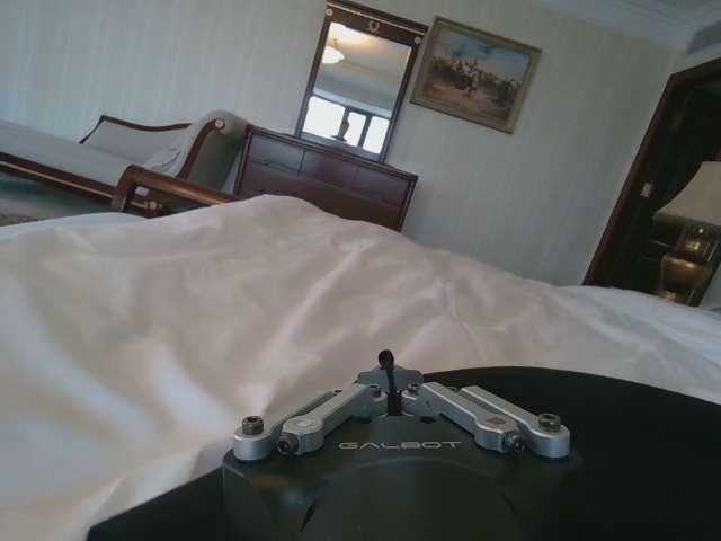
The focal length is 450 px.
Operator: Tell me how far into the scene the spot at (279, 53) sits, measured from the camera. Report lengths in metres.
Robot: 3.23
Operator: What's the camera's distance to the spot at (501, 72) in metres?
Robot: 3.23
Operator: How far into the scene is the spot at (673, 35), counting from the camera in metres?
Robot: 3.17
Operator: Determine the distance from the spot at (632, 131) to the spot at (501, 72). Report lengths in metres.
Robot: 1.09
Operator: what is distance between the spot at (687, 327) and the spot at (417, 330)
Report lengths in metres.
Robot: 0.89
Operator: How far is the spot at (673, 35) located from the spot at (667, 23) in metres?
Robot: 0.10
Operator: Looking at this photo, what's the depth of the spot at (632, 131) in metres?
Robot: 3.32
